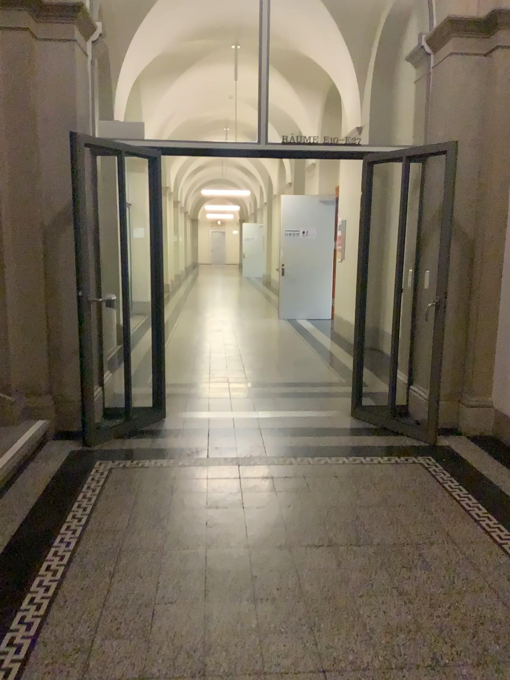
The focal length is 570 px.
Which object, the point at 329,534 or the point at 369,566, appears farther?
the point at 329,534

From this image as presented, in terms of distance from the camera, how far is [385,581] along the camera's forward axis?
94.9 inches

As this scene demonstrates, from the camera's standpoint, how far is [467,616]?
7.24 ft

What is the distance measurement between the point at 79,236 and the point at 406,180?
8.87 ft

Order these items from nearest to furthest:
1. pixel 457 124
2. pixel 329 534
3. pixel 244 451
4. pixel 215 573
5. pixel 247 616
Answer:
1. pixel 247 616
2. pixel 215 573
3. pixel 329 534
4. pixel 244 451
5. pixel 457 124

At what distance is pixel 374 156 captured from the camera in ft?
14.3

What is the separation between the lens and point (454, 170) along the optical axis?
4.28 metres

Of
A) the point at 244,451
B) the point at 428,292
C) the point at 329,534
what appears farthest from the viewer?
the point at 428,292

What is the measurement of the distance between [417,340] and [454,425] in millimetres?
751

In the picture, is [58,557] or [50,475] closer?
[58,557]

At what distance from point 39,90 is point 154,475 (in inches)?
108

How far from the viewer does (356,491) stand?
3.28 metres

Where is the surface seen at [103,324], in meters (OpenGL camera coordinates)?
(-1.25, 0.07, -4.70)

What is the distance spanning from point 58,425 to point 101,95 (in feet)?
8.53

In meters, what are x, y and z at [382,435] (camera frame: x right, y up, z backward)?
(0.96, -0.77, -4.23)

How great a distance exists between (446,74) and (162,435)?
11.3 feet

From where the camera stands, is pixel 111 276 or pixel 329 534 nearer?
pixel 329 534

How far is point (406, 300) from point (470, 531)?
2.32 m

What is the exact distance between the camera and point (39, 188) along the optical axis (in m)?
3.98

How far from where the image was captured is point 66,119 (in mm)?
4094

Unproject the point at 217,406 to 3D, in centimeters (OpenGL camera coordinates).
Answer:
(-31, -64, -488)

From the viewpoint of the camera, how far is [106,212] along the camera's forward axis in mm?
4652

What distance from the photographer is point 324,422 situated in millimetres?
4516
